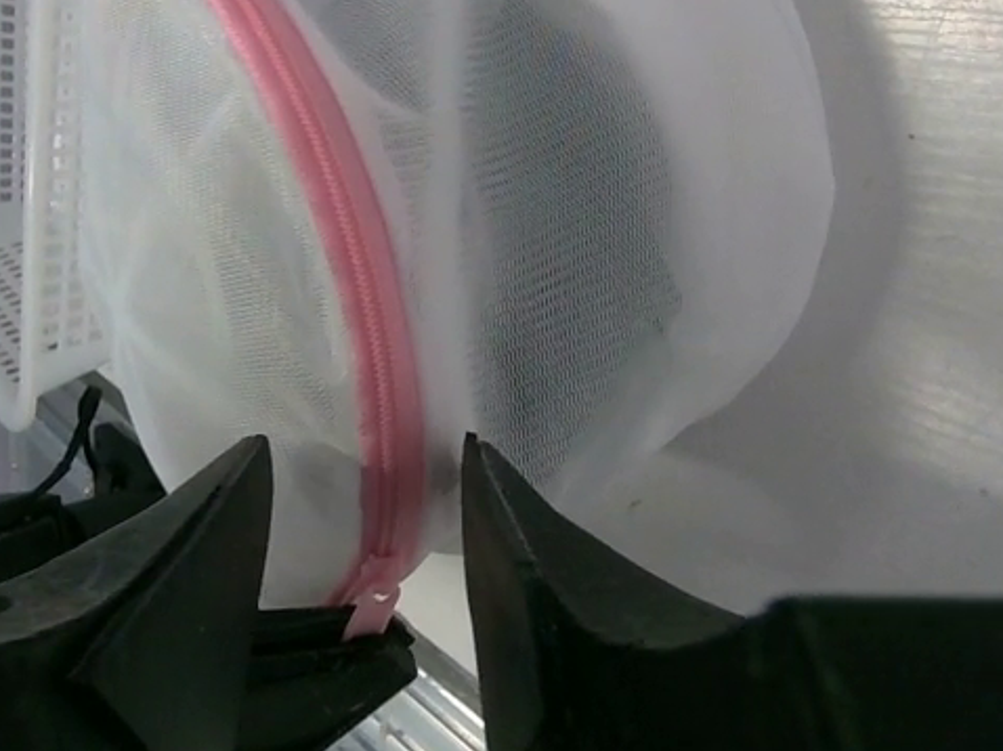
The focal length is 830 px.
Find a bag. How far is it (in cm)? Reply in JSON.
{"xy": [456, 152], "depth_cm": 14.9}
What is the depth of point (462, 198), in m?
0.149
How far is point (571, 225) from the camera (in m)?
0.160
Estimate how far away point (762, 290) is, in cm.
19.2
